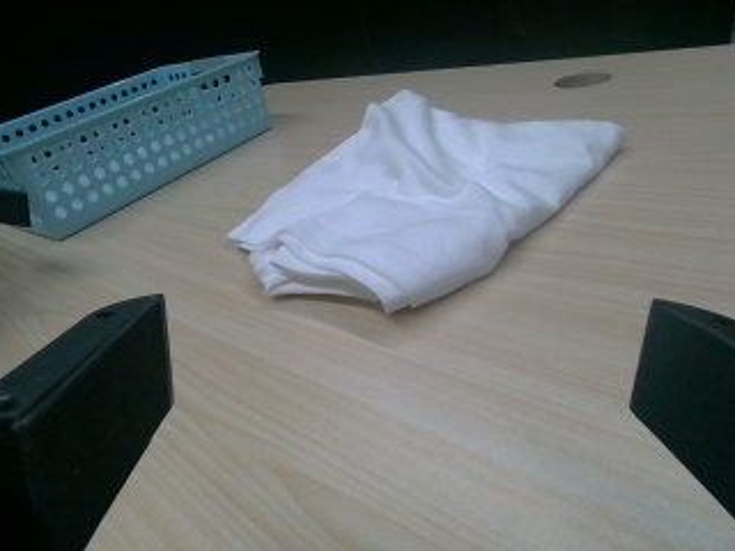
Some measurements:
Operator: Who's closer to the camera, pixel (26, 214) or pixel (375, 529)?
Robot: Closer: pixel (375, 529)
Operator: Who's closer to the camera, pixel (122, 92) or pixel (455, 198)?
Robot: Closer: pixel (455, 198)
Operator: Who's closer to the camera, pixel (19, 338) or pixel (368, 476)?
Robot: Closer: pixel (368, 476)
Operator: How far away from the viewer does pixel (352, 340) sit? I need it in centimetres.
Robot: Pixel (352, 340) sits about 22.4 cm away.
